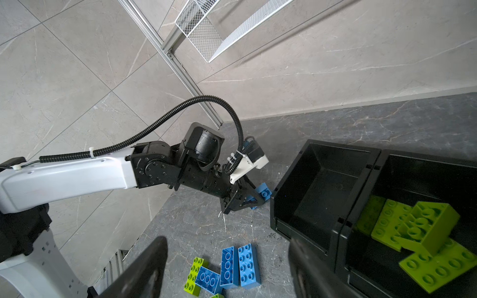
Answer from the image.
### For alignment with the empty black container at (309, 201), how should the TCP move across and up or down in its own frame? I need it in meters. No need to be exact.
Right by 0.17m, then down by 0.15m.

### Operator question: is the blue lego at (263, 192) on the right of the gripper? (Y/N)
Y.

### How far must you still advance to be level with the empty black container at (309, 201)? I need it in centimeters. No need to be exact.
19cm.

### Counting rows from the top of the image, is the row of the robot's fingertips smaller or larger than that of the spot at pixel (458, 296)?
Smaller.

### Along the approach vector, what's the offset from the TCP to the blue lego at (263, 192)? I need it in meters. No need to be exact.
0.26m.

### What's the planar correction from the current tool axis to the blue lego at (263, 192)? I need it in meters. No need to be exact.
Right by 0.09m, then down by 0.18m.

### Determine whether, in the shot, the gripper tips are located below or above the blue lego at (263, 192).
Below.

